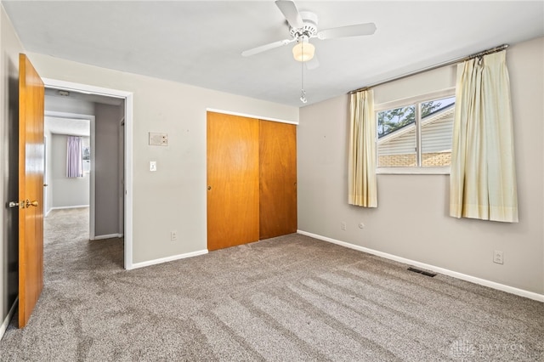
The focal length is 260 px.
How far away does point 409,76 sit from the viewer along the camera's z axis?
3.23 meters

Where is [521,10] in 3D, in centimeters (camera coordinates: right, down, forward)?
(182, -124, 192)

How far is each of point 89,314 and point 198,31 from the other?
2463 millimetres

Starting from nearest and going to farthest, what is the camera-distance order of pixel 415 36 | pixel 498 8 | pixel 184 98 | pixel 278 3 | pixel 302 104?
pixel 278 3 < pixel 498 8 < pixel 415 36 < pixel 184 98 < pixel 302 104

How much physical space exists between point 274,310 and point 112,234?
12.6 feet

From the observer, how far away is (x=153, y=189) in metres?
3.32

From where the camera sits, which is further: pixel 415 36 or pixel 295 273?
pixel 295 273

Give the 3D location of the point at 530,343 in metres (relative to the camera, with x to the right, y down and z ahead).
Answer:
(1.74, 1.09, 1.77)

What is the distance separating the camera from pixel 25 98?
6.15 ft

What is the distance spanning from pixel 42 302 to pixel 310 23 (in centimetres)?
319

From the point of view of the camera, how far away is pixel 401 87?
3.33 metres

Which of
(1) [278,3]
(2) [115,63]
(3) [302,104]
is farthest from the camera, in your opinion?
(3) [302,104]

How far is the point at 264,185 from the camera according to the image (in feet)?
14.7

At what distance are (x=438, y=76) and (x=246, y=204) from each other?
3.06m

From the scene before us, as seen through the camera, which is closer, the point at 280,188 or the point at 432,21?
the point at 432,21

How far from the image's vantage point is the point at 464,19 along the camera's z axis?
2.03m

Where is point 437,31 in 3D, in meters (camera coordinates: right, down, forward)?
(1.39, -1.25, 2.21)

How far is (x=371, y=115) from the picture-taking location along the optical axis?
11.9ft

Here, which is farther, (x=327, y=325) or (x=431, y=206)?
(x=431, y=206)

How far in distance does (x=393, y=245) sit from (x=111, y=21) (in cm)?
380

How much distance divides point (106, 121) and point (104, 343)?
13.5 ft

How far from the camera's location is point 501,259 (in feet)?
8.38

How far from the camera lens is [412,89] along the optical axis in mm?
3217
